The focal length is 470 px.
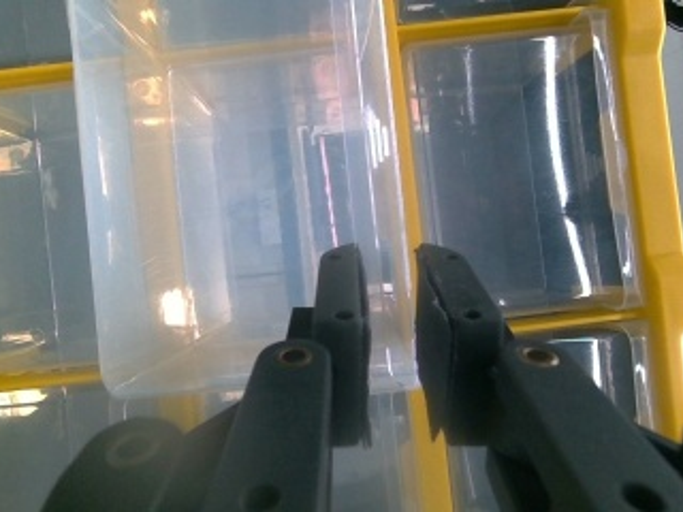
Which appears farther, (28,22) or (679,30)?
(679,30)

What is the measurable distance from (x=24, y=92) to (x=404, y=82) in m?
0.151

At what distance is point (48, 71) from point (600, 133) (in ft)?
0.717

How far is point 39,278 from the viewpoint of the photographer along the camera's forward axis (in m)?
0.185

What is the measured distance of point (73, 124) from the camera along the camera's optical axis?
18.4 cm

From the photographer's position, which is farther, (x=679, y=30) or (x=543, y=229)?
(x=679, y=30)

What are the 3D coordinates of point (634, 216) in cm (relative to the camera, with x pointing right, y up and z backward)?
(11.2, 1.5, -17.5)

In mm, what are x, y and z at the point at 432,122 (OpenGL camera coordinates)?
(37, 55, -189)

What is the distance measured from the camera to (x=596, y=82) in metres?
0.181

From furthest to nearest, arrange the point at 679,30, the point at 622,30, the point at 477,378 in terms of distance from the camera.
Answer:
1. the point at 679,30
2. the point at 622,30
3. the point at 477,378

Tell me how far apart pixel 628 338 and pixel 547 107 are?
9.7 cm

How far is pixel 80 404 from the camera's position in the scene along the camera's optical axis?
182 millimetres

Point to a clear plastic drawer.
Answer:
[242, 203]

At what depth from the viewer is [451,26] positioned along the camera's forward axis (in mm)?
180

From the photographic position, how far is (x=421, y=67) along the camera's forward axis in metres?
0.185

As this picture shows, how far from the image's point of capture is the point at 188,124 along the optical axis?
0.531 ft

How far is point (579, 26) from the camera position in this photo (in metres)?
0.182

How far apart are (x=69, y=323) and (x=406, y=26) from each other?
0.177 m
